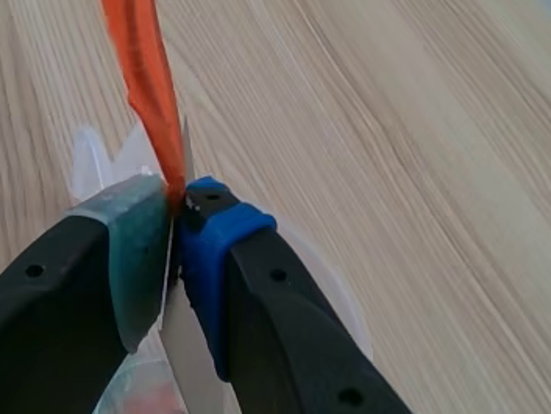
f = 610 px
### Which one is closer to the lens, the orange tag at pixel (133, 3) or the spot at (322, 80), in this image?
Between the orange tag at pixel (133, 3) and the spot at (322, 80), the lens is nearest to the orange tag at pixel (133, 3).

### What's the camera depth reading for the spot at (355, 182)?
Relative to the camera, the spot at (355, 182) sits at a depth of 325 millimeters.

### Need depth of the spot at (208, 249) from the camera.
The depth at the spot at (208, 249) is 103 millimeters.

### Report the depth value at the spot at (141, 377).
The range from the camera to the spot at (141, 377) is 236 millimeters.

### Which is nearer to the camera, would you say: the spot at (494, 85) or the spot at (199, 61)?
Between the spot at (494, 85) and the spot at (199, 61), the lens is nearest to the spot at (199, 61).

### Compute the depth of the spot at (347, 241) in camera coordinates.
The estimated depth of the spot at (347, 241) from the camera is 303 millimeters.

